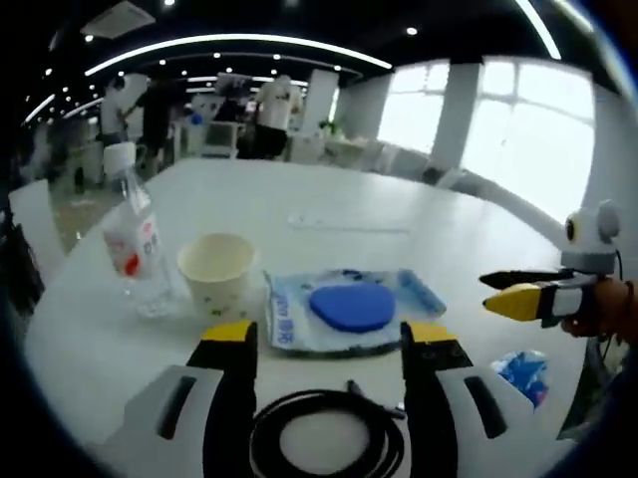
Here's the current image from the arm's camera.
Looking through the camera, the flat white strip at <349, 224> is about 45.6 cm away.
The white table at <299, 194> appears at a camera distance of 56.8 cm.
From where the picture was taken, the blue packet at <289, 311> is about 20.4 cm away.
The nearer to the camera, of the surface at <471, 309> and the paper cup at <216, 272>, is the paper cup at <216, 272>.
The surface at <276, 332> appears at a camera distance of 17.6 cm.
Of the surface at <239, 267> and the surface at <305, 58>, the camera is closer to the surface at <239, 267>.
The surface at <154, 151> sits 173.7 cm from the camera.
